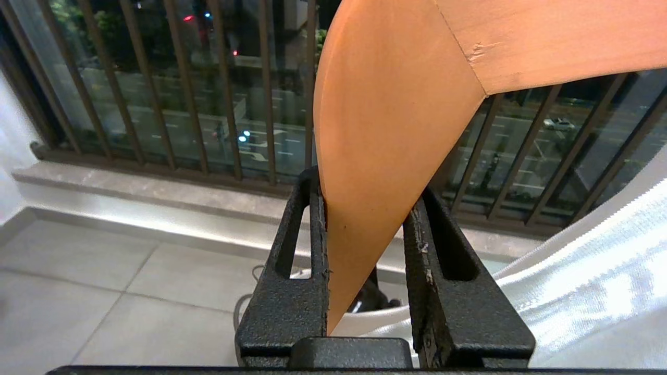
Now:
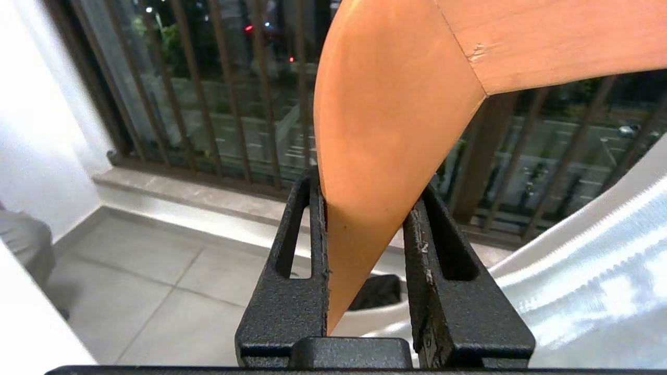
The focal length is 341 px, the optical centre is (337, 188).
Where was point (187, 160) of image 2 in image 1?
[133, 150]
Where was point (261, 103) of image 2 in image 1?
[219, 85]
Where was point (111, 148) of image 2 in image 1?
[36, 139]
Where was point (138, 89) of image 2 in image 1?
[70, 69]
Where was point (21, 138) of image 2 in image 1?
out of view
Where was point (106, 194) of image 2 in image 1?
[32, 192]
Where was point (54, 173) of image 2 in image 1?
out of view
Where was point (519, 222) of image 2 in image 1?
[483, 202]
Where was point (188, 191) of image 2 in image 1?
[135, 186]
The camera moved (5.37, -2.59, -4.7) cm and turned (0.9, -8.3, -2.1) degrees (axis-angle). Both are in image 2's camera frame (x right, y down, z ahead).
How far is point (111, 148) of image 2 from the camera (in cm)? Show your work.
Same point in image 1: (36, 139)
Lens distortion: small
Without the rotation = (36, 139) rotated by (-0.9, 8.3, 2.1) degrees = (117, 140)
Shift in y = 140 - 148 = -8 px, too small to triangulate
Estimated depth ≈ 148.8 cm
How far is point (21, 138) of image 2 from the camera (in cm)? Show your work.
Same point in image 1: out of view, so can't triangulate
Estimated depth ≈ 126.4 cm
